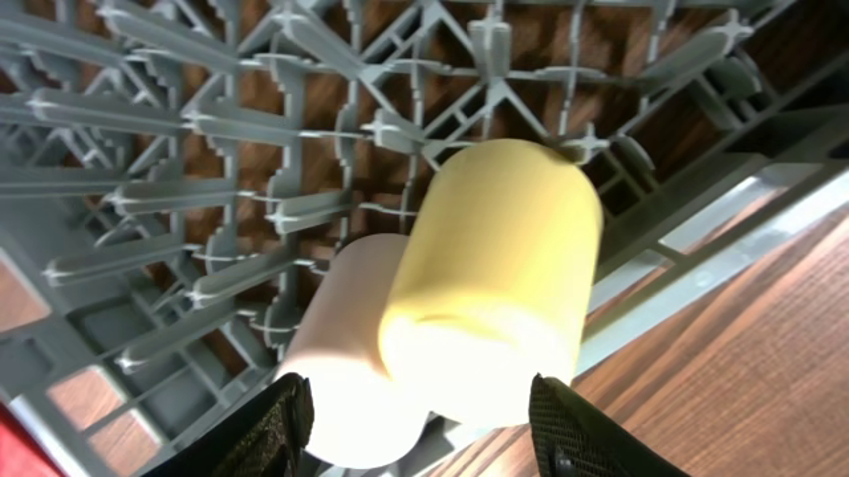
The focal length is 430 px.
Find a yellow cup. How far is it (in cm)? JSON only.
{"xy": [482, 325], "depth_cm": 12.8}
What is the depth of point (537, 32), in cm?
22.2
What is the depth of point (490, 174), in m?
0.161
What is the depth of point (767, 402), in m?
0.240
